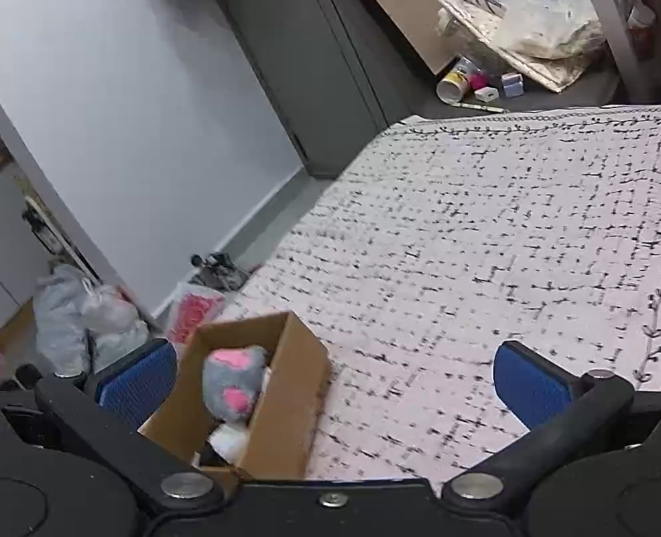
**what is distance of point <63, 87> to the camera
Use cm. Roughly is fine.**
It's about 133 cm away.

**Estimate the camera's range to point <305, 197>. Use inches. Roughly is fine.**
It's roughly 80 in from the lens.

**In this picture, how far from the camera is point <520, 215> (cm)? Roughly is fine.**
61 cm or so.

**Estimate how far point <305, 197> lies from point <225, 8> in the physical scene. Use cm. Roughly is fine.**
84 cm

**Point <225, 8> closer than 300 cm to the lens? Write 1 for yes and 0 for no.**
1

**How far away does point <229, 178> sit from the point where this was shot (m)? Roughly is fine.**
That's 1.84 m.

